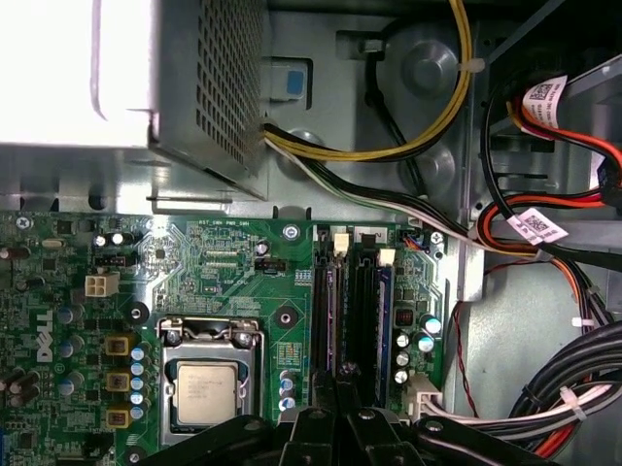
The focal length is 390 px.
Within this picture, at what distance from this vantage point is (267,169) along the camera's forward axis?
0.197 meters

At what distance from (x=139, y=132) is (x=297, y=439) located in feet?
0.257

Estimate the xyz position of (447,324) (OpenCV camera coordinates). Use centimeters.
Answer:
(7.3, 4.7, 20.5)

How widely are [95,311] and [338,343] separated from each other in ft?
0.405

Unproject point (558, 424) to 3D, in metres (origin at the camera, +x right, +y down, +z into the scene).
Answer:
(0.092, 0.070, 0.142)

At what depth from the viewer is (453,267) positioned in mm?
203

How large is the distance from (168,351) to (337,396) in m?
0.099

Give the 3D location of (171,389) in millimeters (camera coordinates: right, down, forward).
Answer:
(-69, 76, 189)

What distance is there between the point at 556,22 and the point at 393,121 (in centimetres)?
7.8

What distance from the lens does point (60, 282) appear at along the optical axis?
19.2 centimetres

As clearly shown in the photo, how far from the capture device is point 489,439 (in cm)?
9.6

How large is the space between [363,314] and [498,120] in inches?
4.49

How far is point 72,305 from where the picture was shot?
0.192m

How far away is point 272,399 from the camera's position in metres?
0.196

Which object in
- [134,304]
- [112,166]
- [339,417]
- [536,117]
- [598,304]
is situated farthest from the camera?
[134,304]

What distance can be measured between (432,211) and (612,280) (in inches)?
3.02

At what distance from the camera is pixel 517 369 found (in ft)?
0.706

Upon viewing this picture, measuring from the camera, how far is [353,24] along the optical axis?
199 mm

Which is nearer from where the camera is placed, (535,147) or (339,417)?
(339,417)

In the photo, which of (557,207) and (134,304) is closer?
(557,207)

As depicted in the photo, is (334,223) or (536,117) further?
(334,223)

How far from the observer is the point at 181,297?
19.3cm

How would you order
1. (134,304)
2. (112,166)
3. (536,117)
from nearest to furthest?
(112,166), (536,117), (134,304)
